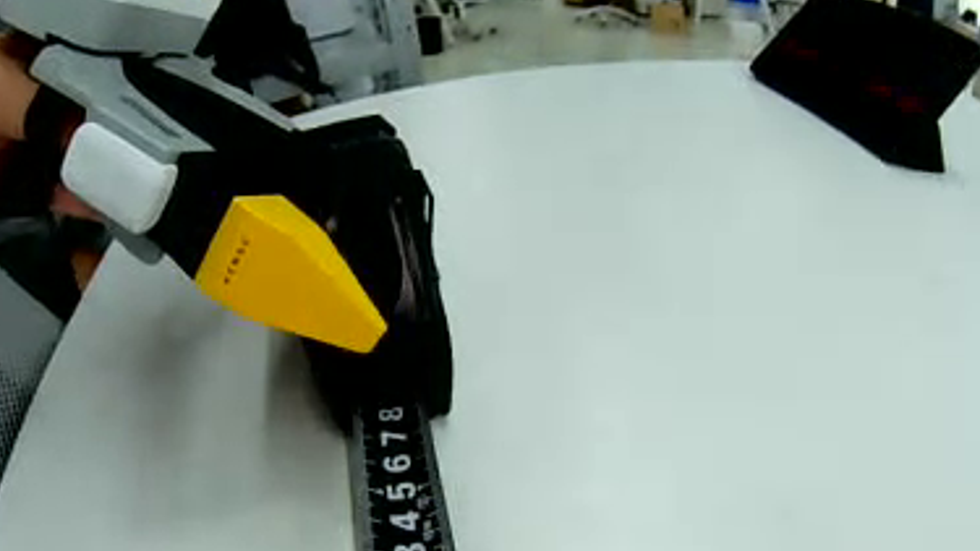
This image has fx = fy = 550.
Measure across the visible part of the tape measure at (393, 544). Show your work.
Physical span ≈ 2.3 cm
Edges: (361, 549), (451, 537)
Span in pixels = √((451 - 361)² + (549 - 537)²) = 91 px
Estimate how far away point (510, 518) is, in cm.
15.0
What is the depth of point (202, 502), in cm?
16.5
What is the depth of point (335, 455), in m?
0.174
